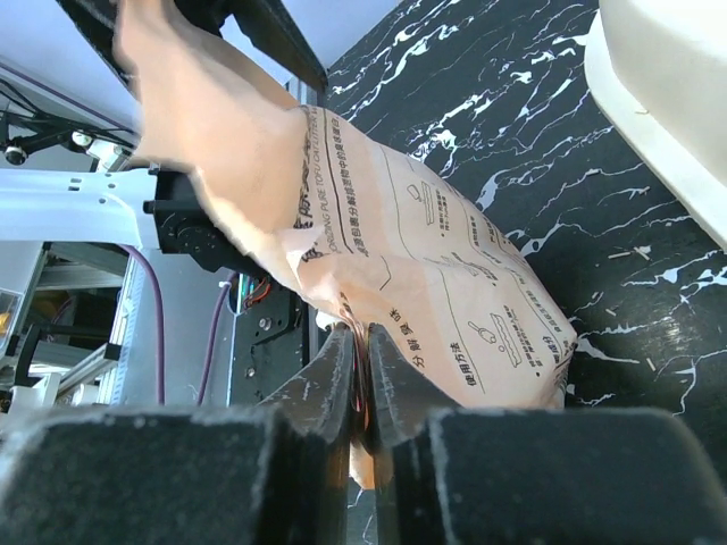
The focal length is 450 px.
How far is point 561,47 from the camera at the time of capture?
1.117 ft

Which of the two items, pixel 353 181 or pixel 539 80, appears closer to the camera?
pixel 353 181

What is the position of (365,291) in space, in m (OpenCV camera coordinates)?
(-0.001, 0.005, 0.161)

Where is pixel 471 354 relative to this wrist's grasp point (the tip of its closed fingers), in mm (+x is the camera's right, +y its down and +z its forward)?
(43, 11, 27)

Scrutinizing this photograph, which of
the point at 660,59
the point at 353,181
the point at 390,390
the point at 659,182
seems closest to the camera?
the point at 390,390

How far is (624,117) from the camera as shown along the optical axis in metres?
0.20

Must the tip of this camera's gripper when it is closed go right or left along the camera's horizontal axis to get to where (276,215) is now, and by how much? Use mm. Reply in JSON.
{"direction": "left", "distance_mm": 34}

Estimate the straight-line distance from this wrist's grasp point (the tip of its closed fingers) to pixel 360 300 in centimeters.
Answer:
1.3

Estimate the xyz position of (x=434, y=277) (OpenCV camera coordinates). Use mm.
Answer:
(28, 0, 186)

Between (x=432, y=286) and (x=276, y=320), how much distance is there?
12.47 inches

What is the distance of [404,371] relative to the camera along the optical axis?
10.0 cm

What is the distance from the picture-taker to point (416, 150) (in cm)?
41.8

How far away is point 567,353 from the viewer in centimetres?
21.5

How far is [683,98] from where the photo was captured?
0.16 m

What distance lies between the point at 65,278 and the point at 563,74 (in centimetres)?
260.6

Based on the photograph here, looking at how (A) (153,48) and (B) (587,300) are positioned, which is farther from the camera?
(B) (587,300)

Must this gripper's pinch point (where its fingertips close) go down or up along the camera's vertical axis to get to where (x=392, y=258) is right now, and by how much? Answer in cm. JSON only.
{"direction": "up", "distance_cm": 2.7}

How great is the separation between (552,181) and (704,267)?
0.11 metres

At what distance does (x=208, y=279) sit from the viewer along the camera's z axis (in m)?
0.64

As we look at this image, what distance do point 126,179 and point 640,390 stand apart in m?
0.42

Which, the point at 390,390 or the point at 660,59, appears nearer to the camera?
the point at 390,390

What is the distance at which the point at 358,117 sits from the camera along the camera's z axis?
1.664 feet

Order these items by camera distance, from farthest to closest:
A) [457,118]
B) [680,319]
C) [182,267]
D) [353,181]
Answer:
[182,267] > [457,118] > [680,319] > [353,181]

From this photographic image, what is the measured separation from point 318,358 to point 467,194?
10.97 inches

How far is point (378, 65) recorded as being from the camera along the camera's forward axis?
0.51 meters

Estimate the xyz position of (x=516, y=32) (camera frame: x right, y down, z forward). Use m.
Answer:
(0.128, -0.211, 0.379)

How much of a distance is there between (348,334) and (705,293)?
204mm
